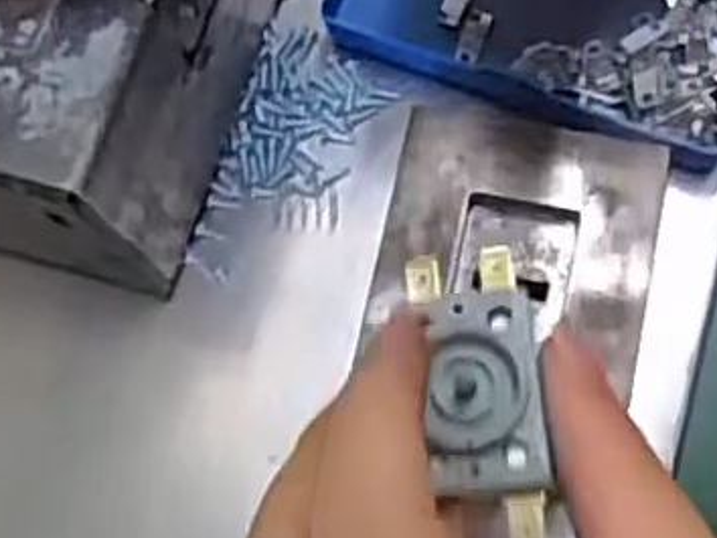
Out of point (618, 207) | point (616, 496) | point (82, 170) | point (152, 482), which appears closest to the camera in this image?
point (616, 496)

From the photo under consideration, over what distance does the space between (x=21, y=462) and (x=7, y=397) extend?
0.059 feet

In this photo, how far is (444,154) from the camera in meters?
0.30

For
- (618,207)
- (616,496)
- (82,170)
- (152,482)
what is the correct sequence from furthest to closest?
(152,482) → (618,207) → (82,170) → (616,496)

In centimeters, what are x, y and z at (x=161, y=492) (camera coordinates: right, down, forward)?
(-5.1, 5.8, 31.9)

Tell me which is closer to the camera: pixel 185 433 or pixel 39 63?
pixel 39 63

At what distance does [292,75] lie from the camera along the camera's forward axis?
337 mm

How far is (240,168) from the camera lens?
0.33 meters

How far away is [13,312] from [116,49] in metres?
0.11

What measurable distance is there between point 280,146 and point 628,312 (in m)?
0.11

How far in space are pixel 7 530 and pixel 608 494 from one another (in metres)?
0.18

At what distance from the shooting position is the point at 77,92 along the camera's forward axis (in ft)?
0.84

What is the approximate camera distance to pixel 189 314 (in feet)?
1.07

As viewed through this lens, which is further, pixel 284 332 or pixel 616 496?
pixel 284 332

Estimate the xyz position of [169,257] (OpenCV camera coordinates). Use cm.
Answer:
(-5.0, -0.3, 32.7)

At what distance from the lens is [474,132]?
0.30m

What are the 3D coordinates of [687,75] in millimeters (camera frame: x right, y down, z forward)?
(86, -50, 316)

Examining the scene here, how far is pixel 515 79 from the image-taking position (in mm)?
321

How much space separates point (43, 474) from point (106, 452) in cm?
1.8

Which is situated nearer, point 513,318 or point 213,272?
point 513,318

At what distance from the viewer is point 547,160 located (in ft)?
0.97

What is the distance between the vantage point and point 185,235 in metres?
0.33

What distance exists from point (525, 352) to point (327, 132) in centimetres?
12.5
